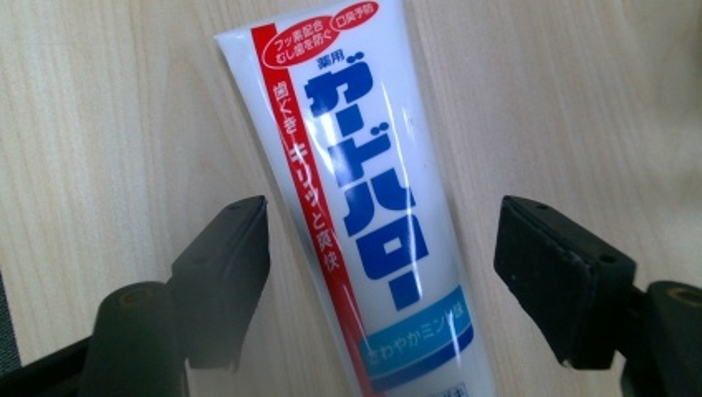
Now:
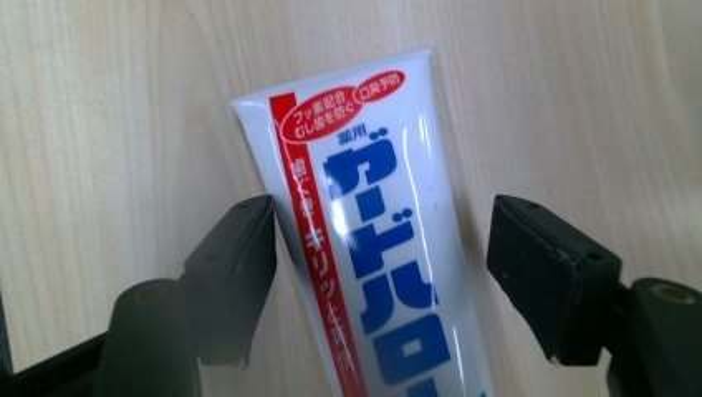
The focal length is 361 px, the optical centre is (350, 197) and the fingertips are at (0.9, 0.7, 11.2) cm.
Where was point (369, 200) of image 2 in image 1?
[348, 117]
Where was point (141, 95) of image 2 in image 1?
[124, 35]
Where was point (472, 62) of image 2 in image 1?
out of view
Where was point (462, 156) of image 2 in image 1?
[436, 88]
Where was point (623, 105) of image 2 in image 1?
[582, 38]
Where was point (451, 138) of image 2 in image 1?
[425, 71]
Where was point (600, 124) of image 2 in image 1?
[561, 56]
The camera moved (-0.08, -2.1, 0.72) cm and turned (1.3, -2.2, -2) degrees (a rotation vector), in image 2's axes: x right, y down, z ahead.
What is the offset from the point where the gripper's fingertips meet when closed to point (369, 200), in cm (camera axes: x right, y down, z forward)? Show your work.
Match in image 1: (348, 117)
Lens distortion: small
Corrected for the turn = (348, 117) rotated by (-1.3, 2.2, 2) degrees = (364, 126)
Parallax in y = 126 - 200 = -74 px
Pixels from centre = 126 - 197 = -71 px
Depth = (focal length * move down - pixels from centre * move ahead) / parallax = (361 * (-2.1) - (-71) * 0.72) / (-74) = (-758.1 - (-51.12)) / (-74) = -706.98 / (-74) = 9.6 cm
Right of the camera = (x - centre x) * depth / focal length = (369 - 350) * 9.6 / 361 = 0.5 cm
Down from the camera = (y - centre y) * depth / focal length = (200 - 197) * 9.6 / 361 = 0.1 cm
Offset = (right, down, depth) - fingertips = (0.5, 0.1, 9.6) - (0.9, 0.7, 11.2) = (-0.4, -0.6, -1.6) cm
Between the fingers? maybe
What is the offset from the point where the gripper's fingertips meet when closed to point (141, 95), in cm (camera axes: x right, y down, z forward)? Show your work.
Match in image 1: (124, 35)
Lens distortion: small
Corrected for the turn = (124, 35) rotated by (-1.3, 2.2, 2) degrees = (150, 41)
Parallax in y = 41 - 95 = -54 px
Pixels from centre = 41 - 197 = -156 px
Depth = (focal length * move down - pixels from centre * move ahead) / parallax = (361 * (-2.1) - (-156) * 0.72) / (-54) = (-758.1 - (-112.32)) / (-54) = -645.78 / (-54) = 12.0 cm
Right of the camera = (x - centre x) * depth / focal length = (141 - 350) * 12.0 / 361 = -6.9 cm
Down from the camera = (y - centre y) * depth / focal length = (95 - 197) * 12.0 / 361 = -3.4 cm
Offset = (right, down, depth) - fingertips = (-6.9, -3.4, 12.0) - (0.9, 0.7, 11.2) = (-7.8, -4.1, 0.8) cm
Between the fingers? no
